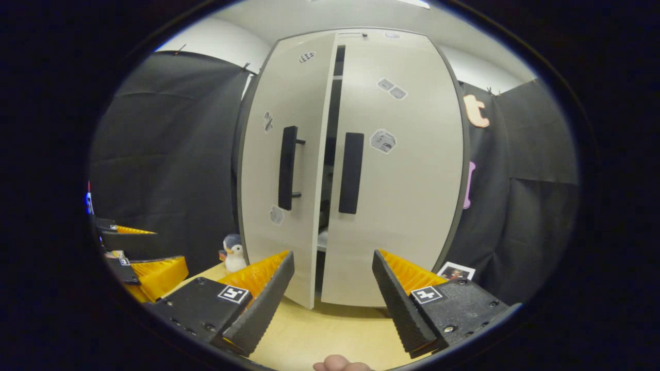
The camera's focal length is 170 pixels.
Does point (x=440, y=131) fall at a range of less than 10 cm from the camera? Return a boolean.
Answer: False
Along the viewing direction, how far away is point (x=392, y=90)?
Answer: 24.5 cm
How far away does point (x=390, y=95) sit from the point where this was shot?
Answer: 24.9 cm
how far between point (x=440, y=131) and point (x=390, y=95)
Answer: 12.0 cm
How far away from the viewer does point (x=388, y=123) sit?
Answer: 26.2 cm
Work out how far point (x=392, y=168) is from the camera's viewpoint.
Answer: 27.5 cm
